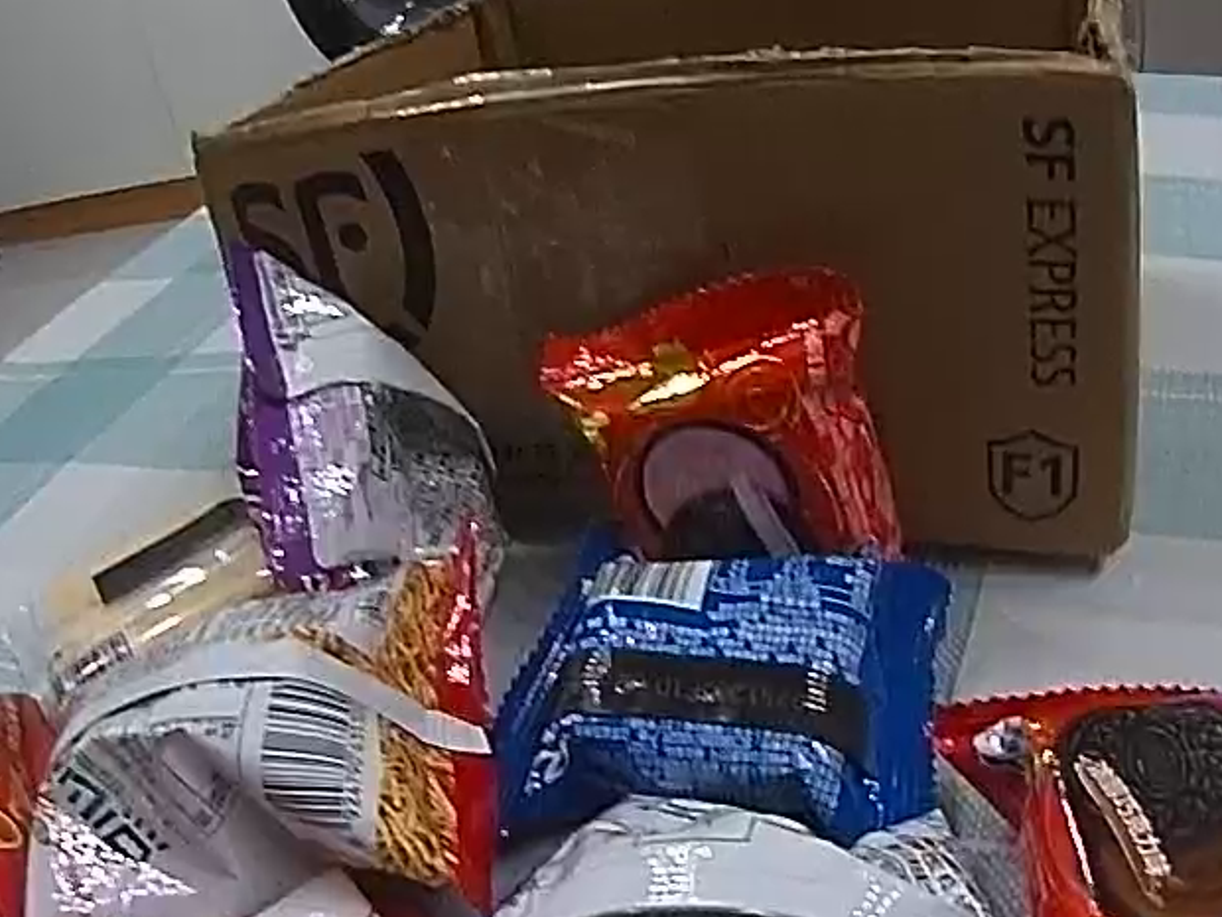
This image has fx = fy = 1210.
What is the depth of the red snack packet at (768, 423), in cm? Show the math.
True size: about 4.9 cm
Endpoints: (597, 454), (865, 407)
Apparent size = sqrt((865 - 597)^2 + (454 - 407)^2) = 272 px
Depth = focal length * true size / apparent size = 1210 * 4.9 / 272 = 21.8 cm
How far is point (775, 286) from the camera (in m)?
0.206
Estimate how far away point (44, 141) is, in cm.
208.8
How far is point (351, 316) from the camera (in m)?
0.238
